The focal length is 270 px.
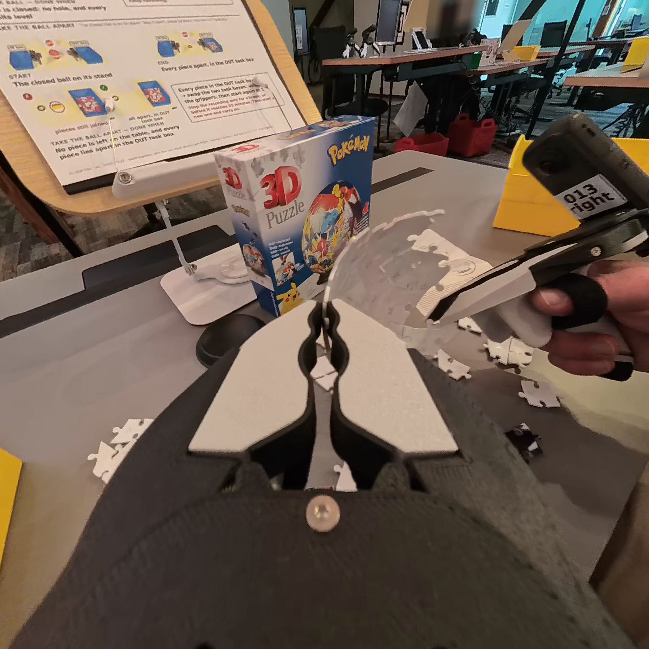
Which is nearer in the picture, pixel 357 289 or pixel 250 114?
pixel 357 289

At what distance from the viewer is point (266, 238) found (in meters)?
0.28

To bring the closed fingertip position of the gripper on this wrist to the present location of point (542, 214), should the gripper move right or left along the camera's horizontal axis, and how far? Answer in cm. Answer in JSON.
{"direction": "right", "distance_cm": 35.8}

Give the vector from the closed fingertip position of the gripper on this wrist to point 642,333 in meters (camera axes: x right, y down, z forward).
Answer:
(0.232, 0.017, 0.056)

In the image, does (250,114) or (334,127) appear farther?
(250,114)

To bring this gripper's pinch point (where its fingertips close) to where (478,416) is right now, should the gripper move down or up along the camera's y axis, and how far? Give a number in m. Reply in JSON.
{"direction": "down", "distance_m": 0.034}

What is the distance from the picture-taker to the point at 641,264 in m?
0.19

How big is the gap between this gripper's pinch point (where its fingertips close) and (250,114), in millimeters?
330

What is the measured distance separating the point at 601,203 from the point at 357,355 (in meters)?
0.26

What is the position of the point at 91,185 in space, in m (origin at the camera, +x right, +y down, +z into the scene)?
(-0.225, -0.135, 0.263)

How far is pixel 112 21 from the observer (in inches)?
11.30

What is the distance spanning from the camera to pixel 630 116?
2446 mm

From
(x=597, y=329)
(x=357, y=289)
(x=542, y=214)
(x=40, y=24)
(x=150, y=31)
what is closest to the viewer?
(x=357, y=289)

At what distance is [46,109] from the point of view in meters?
0.26

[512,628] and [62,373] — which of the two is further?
[62,373]

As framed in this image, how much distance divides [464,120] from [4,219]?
4.60m

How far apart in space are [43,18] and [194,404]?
0.44 m

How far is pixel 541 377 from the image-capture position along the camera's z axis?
0.28 metres

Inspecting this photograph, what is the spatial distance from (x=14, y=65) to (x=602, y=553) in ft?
2.04

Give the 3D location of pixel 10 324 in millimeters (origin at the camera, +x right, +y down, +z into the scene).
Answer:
(-456, 0, 396)

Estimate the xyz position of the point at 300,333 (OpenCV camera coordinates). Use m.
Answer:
(-0.009, 0.003, 0.102)

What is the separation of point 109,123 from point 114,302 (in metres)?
0.25

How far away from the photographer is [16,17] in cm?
25.5

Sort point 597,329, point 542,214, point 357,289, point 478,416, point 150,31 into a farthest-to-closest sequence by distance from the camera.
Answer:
point 542,214 > point 150,31 > point 597,329 > point 357,289 > point 478,416

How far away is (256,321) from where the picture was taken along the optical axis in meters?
0.35

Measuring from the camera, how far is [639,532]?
0.21 metres

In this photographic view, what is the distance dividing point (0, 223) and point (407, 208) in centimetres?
368.0
